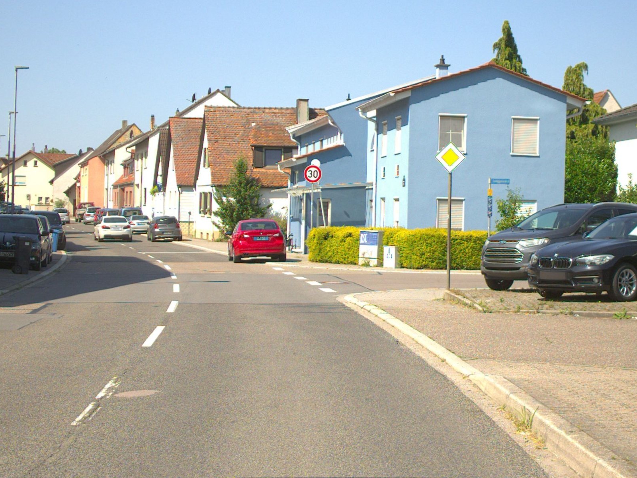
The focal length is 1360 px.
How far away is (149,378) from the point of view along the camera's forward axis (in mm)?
12675

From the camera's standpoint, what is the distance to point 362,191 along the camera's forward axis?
55.6 metres

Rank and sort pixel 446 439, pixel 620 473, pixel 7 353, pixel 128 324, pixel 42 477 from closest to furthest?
1. pixel 620 473
2. pixel 42 477
3. pixel 446 439
4. pixel 7 353
5. pixel 128 324

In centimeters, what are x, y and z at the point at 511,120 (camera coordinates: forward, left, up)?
(4564, -648, 393)

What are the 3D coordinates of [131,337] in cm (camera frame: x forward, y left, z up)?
(1688, 231, -121)

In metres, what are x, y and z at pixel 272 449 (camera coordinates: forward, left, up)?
(8.86, 0.30, -1.36)

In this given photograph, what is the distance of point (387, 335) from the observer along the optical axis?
17.1m

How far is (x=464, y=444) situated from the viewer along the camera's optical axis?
9.12 meters

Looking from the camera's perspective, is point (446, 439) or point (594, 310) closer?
point (446, 439)

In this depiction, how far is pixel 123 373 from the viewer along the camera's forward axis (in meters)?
13.1

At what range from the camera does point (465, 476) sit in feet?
26.2

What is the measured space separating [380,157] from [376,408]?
4510cm

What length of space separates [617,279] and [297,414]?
39.2ft

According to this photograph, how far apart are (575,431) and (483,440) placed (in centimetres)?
70

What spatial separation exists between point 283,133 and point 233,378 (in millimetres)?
66002

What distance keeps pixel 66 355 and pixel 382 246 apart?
1084 inches

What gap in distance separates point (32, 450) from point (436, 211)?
37.1 meters

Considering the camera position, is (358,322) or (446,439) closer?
(446,439)

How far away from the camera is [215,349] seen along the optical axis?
1538 cm

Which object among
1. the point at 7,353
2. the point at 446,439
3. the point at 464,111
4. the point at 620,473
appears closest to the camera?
the point at 620,473

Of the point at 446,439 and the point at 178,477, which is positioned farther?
the point at 446,439

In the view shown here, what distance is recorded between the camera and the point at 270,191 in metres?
76.9

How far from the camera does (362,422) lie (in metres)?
10.0
